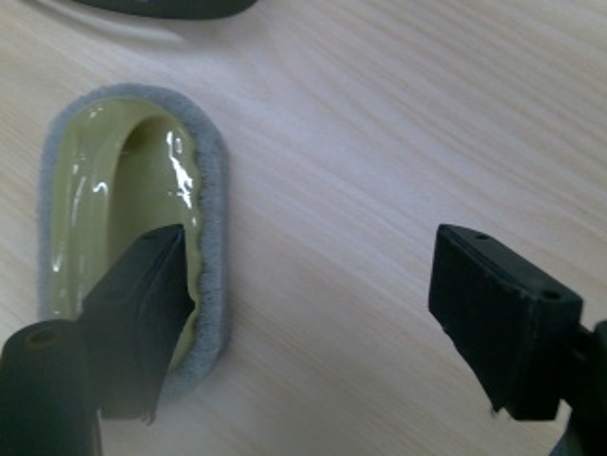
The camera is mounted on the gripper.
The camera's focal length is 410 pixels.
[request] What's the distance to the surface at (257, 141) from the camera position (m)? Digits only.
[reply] 0.193
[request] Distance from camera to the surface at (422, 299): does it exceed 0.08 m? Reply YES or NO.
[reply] YES.
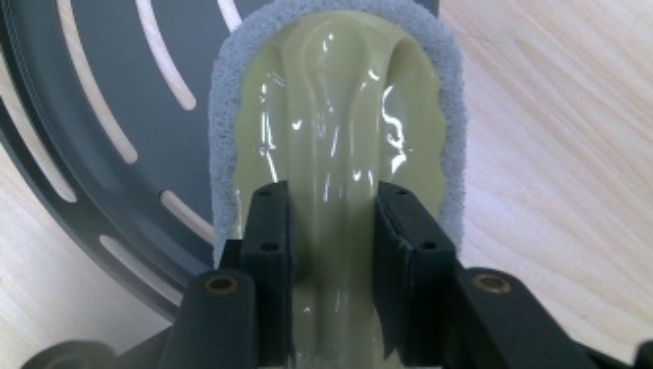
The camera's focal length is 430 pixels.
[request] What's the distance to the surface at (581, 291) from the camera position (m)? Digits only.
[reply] 0.223
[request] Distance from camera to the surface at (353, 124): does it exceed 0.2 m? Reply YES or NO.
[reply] NO.
